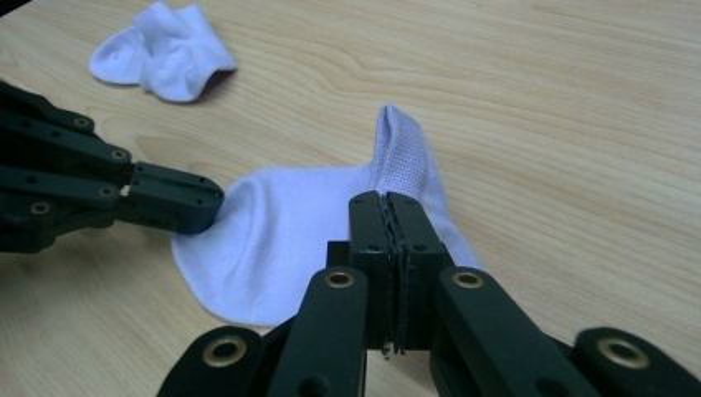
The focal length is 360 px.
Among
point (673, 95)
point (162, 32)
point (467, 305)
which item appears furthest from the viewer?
point (162, 32)

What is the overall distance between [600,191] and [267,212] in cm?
15.2

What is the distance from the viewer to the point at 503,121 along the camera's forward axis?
19.1 cm

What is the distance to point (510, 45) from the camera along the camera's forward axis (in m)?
0.227

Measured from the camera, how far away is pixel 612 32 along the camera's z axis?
0.715 ft

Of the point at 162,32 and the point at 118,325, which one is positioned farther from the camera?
the point at 162,32

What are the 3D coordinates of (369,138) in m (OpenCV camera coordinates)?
(0.011, -0.033, 0.200)

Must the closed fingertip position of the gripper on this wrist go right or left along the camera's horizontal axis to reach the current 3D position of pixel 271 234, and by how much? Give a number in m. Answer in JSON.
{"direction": "left", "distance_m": 0.045}

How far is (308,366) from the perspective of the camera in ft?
0.160

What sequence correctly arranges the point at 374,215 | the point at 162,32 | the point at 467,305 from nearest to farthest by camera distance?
the point at 467,305 → the point at 374,215 → the point at 162,32

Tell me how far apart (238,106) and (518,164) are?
173 mm

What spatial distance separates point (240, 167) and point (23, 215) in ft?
0.317

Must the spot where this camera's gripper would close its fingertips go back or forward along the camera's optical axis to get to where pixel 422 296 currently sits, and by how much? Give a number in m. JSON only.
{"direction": "back", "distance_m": 0.037}

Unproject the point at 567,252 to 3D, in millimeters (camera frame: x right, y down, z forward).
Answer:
(88, 22, 144)

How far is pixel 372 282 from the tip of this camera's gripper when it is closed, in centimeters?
3.8

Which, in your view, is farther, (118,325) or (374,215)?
(118,325)

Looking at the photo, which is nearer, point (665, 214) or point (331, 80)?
point (665, 214)

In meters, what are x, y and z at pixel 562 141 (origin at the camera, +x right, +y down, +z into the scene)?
(0.106, -0.028, 0.177)

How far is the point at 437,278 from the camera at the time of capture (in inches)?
2.80

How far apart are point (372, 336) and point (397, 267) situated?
0.051ft

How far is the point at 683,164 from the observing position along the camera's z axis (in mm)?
158

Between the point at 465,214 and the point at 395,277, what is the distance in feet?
0.307

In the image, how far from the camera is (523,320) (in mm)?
58

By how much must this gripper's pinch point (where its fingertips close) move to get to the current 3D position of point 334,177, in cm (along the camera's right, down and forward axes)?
(-1.7, -1.7, 7.3)

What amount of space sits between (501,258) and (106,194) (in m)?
0.164

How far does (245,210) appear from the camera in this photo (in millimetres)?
178

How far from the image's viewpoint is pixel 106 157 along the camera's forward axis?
157mm
